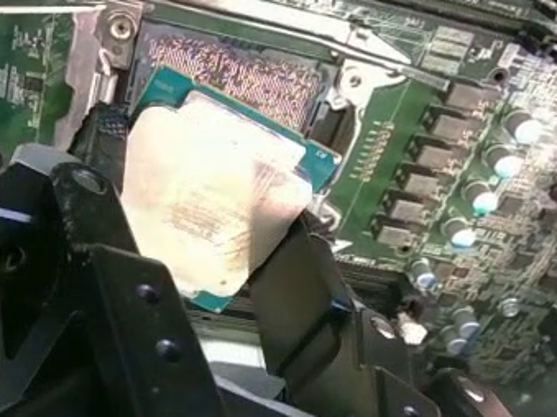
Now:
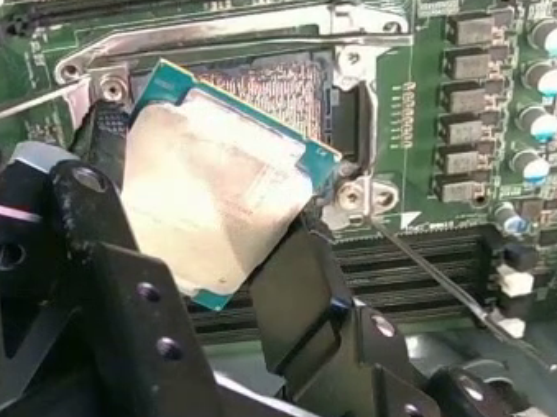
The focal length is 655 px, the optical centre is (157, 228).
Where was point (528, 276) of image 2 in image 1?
[421, 329]
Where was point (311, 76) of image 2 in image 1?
[310, 84]
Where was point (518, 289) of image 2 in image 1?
[412, 338]
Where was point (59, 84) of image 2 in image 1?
[67, 1]
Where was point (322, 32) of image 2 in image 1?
[336, 46]
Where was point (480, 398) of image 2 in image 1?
on the gripper
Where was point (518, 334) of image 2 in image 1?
hidden
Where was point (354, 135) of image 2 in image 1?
hidden
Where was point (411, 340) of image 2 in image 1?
hidden
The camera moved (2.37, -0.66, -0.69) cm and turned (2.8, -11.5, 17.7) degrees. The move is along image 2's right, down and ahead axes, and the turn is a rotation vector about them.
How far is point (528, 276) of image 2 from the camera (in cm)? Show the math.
In image 1: (421, 329)
Lens distortion: small
Without the rotation = (421, 329) rotated by (-2.8, 11.5, -17.7) degrees = (617, 258)
Shift in x = 617 − 528 = 89 px
Pixels from centre = 617 − 157 = 460 px
Depth = (focal length × move right − pixels from centre × move ahead) ÷ shift = (655 × 2.37 − 460 × (-0.69)) ÷ 89 = (1552.35 − (-317.4)) ÷ 89 = 1869.75 ÷ 89 = 21.0 cm
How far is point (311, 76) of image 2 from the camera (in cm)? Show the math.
In image 1: (310, 84)
Lens distortion: small
Without the rotation = (310, 84) rotated by (-2.8, 11.5, -17.7) degrees = (402, 47)
Shift in x = 402 − 311 = 91 px
Pixels from centre = 402 − 157 = 245 px
Depth = (focal length × move right − pixels from centre × move ahead) ÷ shift = (655 × 2.37 − 245 × (-0.69)) ÷ 91 = (1552.35 − (-169.05)) ÷ 91 = 1721.4 ÷ 91 = 18.9 cm
